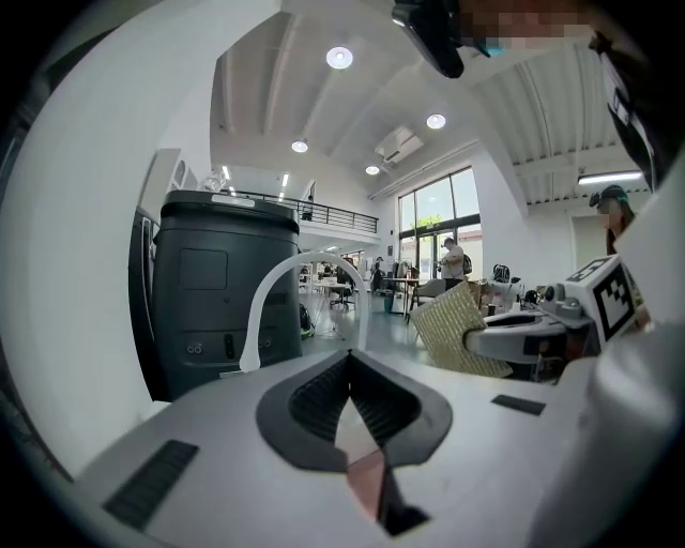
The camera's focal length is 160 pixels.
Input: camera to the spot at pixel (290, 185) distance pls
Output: 5.05 m.
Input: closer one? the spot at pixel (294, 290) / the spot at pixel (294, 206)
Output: The spot at pixel (294, 290).
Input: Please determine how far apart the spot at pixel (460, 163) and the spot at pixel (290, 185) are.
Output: 5.33 m.
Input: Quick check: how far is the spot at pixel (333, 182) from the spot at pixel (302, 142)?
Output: 1.82 m.
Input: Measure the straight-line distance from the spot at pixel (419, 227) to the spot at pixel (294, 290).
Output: 5.81 m.
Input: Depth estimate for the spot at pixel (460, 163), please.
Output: 3.35 m.
